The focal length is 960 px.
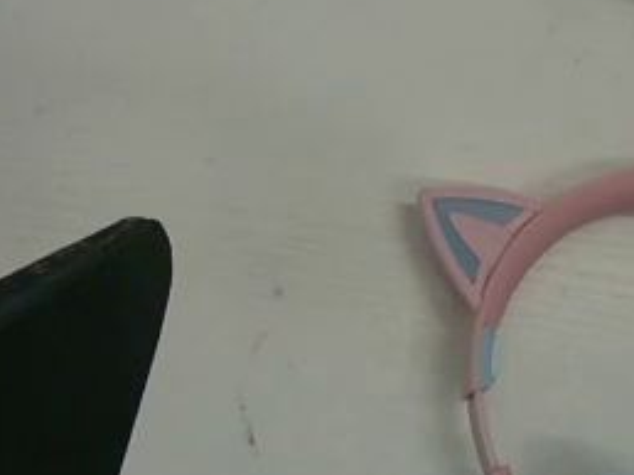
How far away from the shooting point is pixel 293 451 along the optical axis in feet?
1.27

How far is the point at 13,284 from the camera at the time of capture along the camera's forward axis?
0.12 meters

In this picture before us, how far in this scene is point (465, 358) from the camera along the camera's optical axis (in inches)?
15.49

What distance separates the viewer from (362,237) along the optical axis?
400mm

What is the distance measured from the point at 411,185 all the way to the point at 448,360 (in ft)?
0.24

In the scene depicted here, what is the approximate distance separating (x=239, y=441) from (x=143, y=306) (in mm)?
248

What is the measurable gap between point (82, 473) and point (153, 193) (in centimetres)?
27.5

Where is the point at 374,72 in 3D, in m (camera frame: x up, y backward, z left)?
(0.070, -0.409, -0.025)

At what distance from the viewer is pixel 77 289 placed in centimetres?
12.7

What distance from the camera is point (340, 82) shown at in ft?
1.34

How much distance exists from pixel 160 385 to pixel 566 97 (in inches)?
8.06

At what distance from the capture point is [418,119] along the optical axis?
40.7cm

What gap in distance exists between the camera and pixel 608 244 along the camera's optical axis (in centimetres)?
40.3

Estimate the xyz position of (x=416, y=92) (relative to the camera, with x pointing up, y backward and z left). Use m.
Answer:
(0.062, -0.409, -0.043)

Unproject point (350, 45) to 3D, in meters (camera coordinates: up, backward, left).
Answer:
(0.082, -0.410, -0.014)

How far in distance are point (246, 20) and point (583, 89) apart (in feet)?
0.49

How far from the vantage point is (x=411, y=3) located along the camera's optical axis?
41.4cm

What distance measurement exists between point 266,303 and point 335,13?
0.13 m
